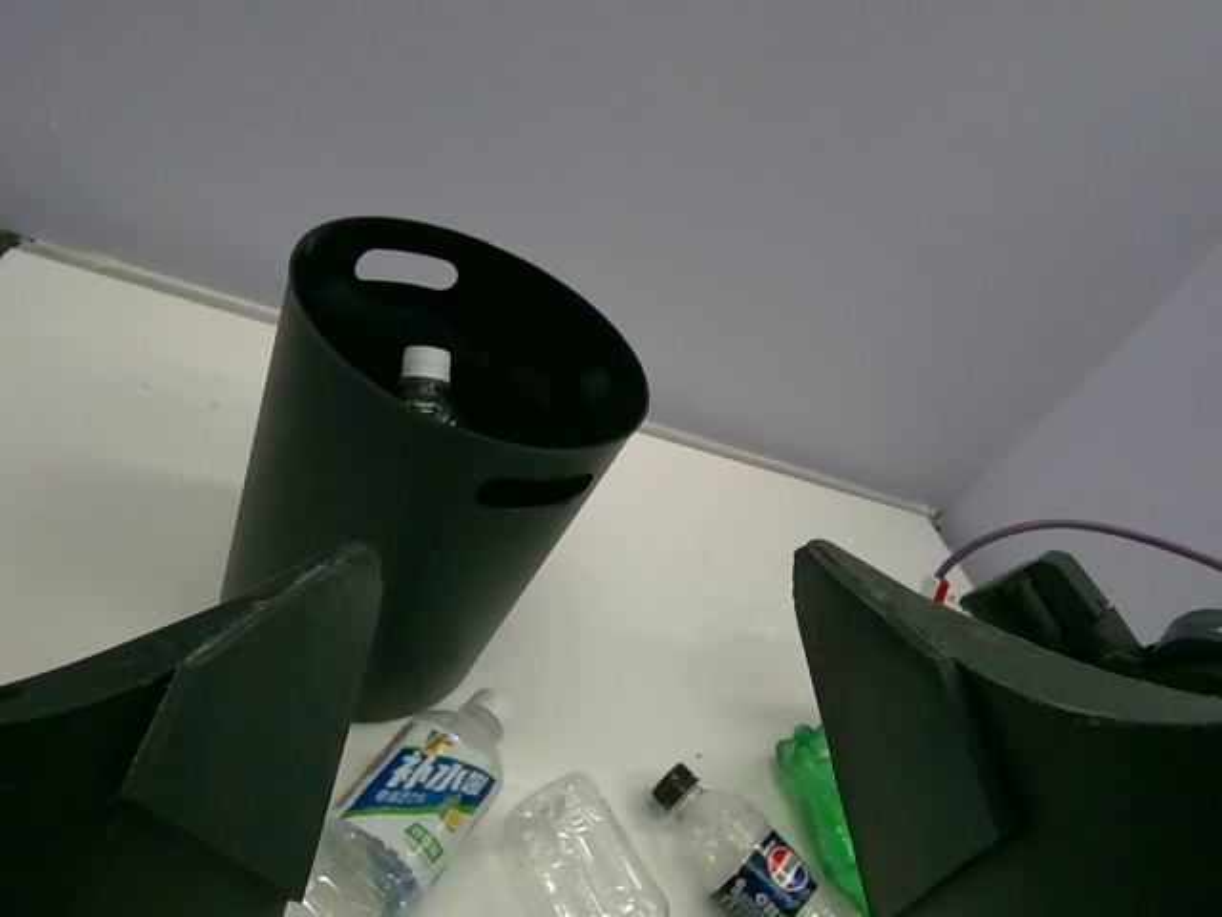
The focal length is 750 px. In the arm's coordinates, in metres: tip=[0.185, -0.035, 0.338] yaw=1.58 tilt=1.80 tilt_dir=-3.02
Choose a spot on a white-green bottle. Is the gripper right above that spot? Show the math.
White-green bottle: pixel (392, 835)
Going straight down, the gripper lands: below the image
Offset right in the image ≈ 0.021 m
Offset up in the image ≈ 0.073 m
Image right, in the arm's axes = (cos(yaw), sin(yaw)) = (cos(1.58), sin(1.58)) = (-0.009, 1.000)
Image up, in the arm's axes = (-sin(yaw), cos(yaw)) = (-1.000, -0.009)
Move = offset right × image right + offset up × image up = 0.021 × (-0.009, 1.000) + 0.073 × (-1.000, -0.009) = (-0.073, 0.020) m
Target = tip + move = (0.185, -0.035) + (-0.073, 0.020) = (0.112, -0.015) m
Distance to move = √((-0.073)² + 0.020²) = 0.076 m
Lined up (within 0.02 m)? 0.076 ≥ 0.02, so no
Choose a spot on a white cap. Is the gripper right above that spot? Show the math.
White cap: pixel (422, 362)
Going straight down, the gripper lands: below the image
Offset right in the image ≈ -0.048 m
Offset up in the image ≈ 0.311 m
Image right, in the arm's axes = (cos(yaw), sin(yaw)) = (cos(1.58), sin(1.58)) = (-0.009, 1.000)
Image up, in the arm's axes = (-sin(yaw), cos(yaw)) = (-1.000, -0.009)
Move = offset right × image right + offset up × image up = -0.048 × (-0.009, 1.000) + 0.311 × (-1.000, -0.009) = (-0.311, -0.051) m
Target = tip + move = (0.185, -0.035) + (-0.311, -0.051) = (-0.126, -0.086) m
Distance to move = √((-0.311)² + (-0.051)²) = 0.315 m
Lined up (within 0.02 m)? 0.315 ≥ 0.02, so no
